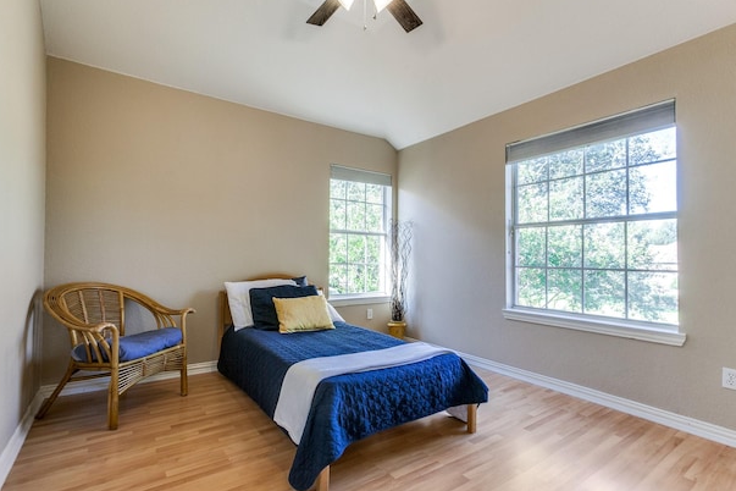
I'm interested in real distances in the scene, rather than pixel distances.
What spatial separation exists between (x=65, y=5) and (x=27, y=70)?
0.75 m

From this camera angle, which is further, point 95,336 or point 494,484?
point 95,336

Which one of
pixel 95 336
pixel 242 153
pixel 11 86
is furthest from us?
pixel 242 153

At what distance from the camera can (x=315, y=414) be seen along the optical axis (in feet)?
5.64

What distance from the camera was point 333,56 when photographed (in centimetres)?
311

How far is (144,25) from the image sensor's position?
2.62 metres

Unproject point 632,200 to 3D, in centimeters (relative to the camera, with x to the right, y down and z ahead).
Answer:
(192, -32, 261)

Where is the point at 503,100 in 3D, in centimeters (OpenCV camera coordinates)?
(124, -133, 329)

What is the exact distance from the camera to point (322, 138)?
4056 mm

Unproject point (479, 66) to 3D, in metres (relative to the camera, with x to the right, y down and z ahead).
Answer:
(0.94, -1.51, 3.03)

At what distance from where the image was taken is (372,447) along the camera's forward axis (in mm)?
2059

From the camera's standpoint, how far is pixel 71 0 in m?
2.39

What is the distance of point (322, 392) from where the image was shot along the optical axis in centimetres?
178

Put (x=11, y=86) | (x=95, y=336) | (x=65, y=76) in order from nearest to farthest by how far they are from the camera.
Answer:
(x=11, y=86)
(x=95, y=336)
(x=65, y=76)

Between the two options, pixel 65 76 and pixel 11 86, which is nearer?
pixel 11 86

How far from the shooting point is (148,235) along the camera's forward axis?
3066 millimetres

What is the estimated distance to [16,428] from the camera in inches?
77.9

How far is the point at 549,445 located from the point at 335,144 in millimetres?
3422

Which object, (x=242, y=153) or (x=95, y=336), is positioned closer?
(x=95, y=336)

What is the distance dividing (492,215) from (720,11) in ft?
6.35

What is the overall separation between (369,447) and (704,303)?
7.43 feet

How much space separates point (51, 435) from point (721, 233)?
423 cm

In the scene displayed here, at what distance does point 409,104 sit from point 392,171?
101cm
